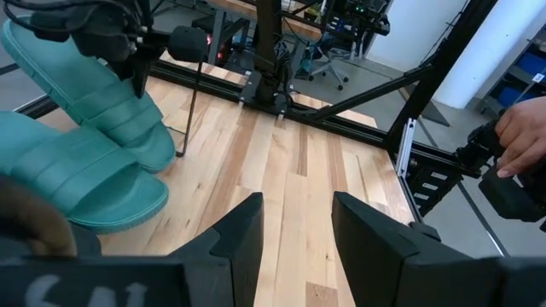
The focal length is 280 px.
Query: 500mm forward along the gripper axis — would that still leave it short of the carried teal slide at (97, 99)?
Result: no
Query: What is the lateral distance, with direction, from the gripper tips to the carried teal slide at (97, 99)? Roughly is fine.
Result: left by 22cm
